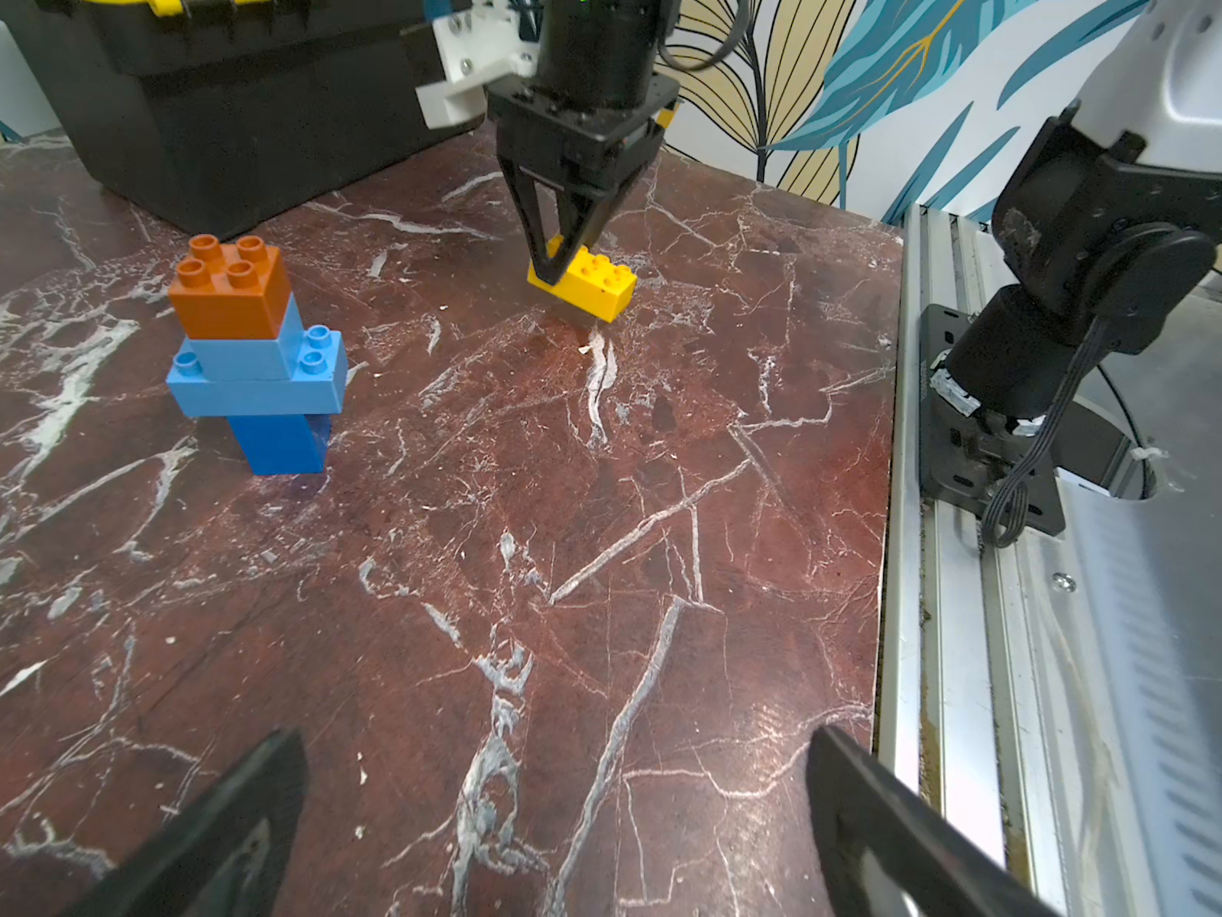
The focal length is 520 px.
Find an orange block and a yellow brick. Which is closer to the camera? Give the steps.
Orange block: pixel (228, 291), depth ~ 18.6 cm
Yellow brick: pixel (595, 284), depth ~ 32.5 cm
Depths: 18.6 < 32.5
Answer: orange block
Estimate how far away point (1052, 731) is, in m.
0.216
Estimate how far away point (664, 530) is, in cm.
26.0
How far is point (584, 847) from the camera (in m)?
0.176
